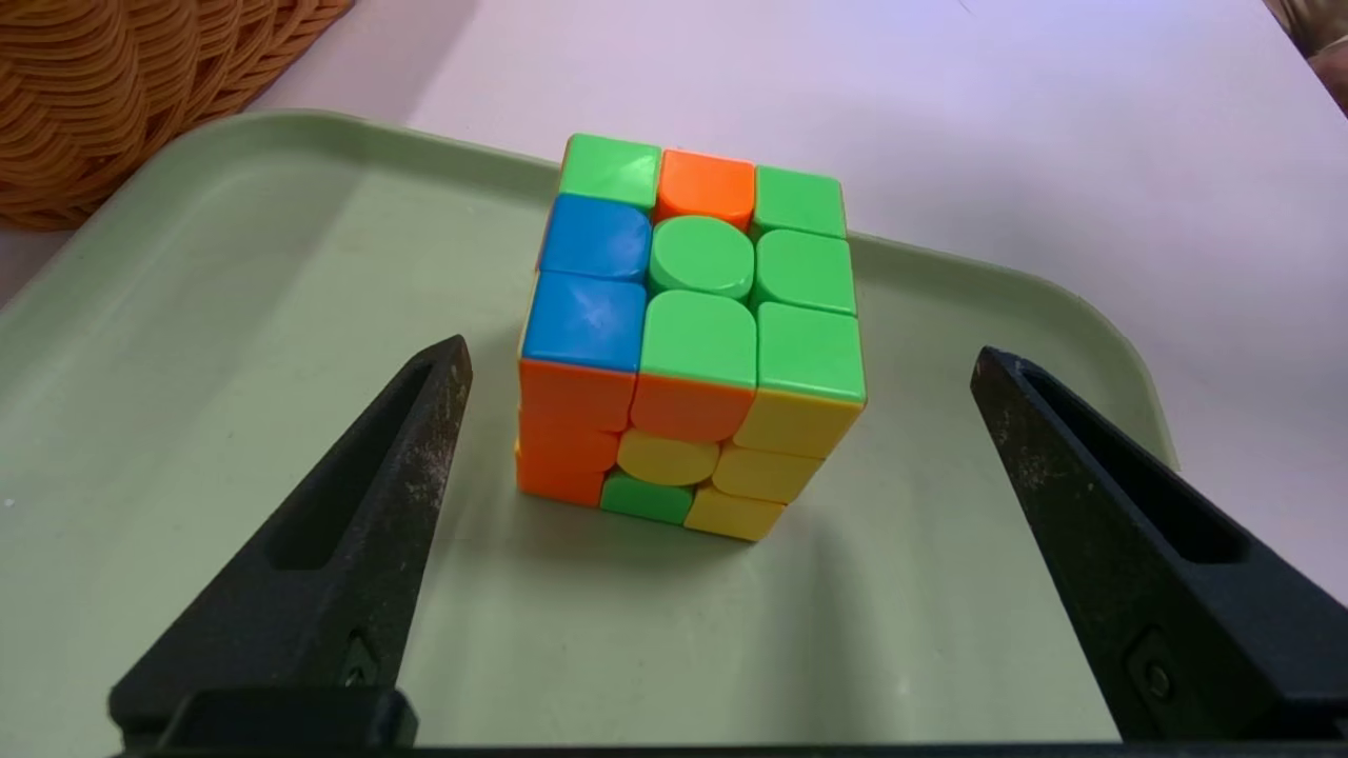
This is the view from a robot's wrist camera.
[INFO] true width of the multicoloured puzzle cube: 6 cm.
